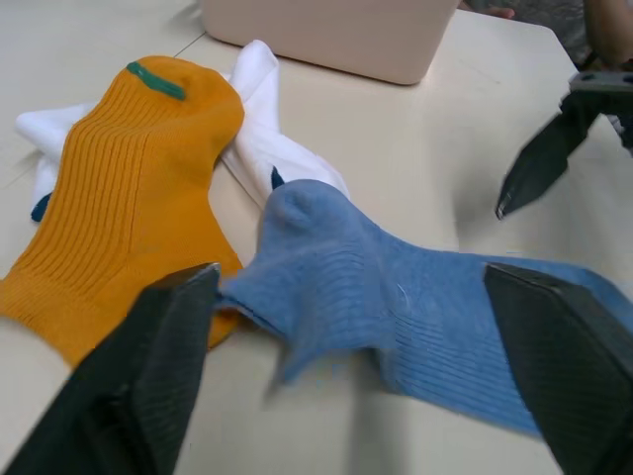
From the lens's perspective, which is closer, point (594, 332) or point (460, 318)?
point (594, 332)

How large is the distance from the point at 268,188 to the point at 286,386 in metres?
0.098

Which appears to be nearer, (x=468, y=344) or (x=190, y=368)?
(x=190, y=368)

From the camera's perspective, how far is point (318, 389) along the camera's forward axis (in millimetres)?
156

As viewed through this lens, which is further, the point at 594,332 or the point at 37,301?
the point at 37,301

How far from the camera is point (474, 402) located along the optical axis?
0.150m

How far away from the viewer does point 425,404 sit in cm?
15.5

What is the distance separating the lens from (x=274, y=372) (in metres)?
0.157

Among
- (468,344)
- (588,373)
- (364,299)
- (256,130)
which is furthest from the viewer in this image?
(256,130)

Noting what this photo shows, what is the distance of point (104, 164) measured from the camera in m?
0.164

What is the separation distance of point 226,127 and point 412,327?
14.4 centimetres

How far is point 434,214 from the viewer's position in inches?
9.51

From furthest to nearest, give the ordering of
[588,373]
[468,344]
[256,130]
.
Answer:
[256,130] > [468,344] > [588,373]

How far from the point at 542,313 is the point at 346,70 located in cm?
31.7

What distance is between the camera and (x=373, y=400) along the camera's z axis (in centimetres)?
15.5

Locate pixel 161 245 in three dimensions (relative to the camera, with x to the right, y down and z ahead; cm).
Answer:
(-6.6, 0.2, 16.3)

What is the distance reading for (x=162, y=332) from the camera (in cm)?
6.6

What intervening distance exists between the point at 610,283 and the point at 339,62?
26.0cm

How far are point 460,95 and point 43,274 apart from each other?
1.162ft

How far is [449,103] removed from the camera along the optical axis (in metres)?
0.351

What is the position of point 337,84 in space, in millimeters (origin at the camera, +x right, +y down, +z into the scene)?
(17, -136, 341)

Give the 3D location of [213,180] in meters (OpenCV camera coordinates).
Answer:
(-0.062, -0.036, 0.232)

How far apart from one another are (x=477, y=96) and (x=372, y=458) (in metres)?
0.338
